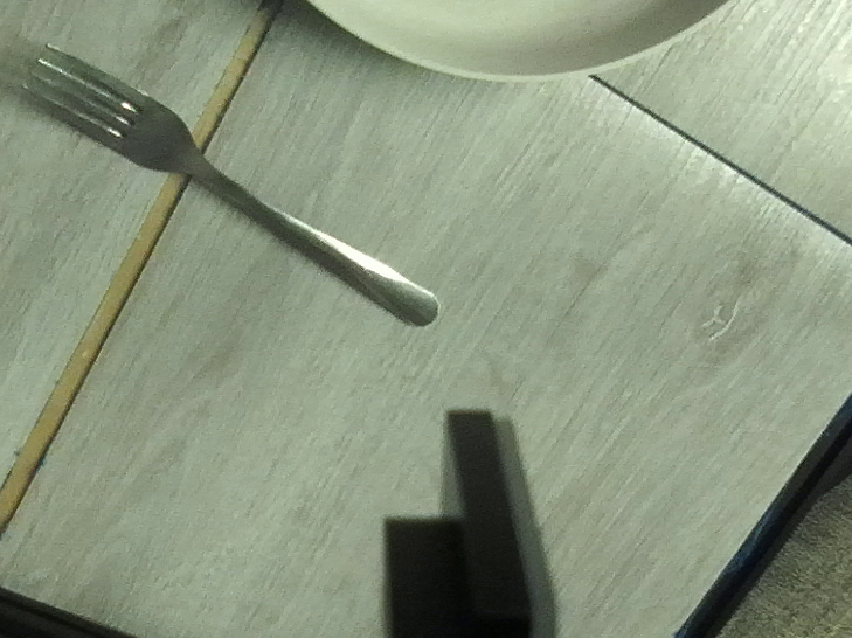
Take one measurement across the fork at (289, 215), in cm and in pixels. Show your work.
Real span ≈ 17.8 cm
Edges: (31, 65), (438, 303)
Span in the image = √((438 - 31)² + (303 - 65)²) = 471 px
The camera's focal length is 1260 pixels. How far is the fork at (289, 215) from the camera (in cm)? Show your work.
Distance from the camera = focal length × real span / span in the image = 1260 × 17.8 / 471 = 47.6 cm
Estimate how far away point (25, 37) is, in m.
0.442
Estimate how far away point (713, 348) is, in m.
0.544
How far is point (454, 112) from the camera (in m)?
0.481
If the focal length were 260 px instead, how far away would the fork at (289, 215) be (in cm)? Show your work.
Distance from the camera = focal length × real span / span in the image = 260 × 17.8 / 471 = 9.8 cm
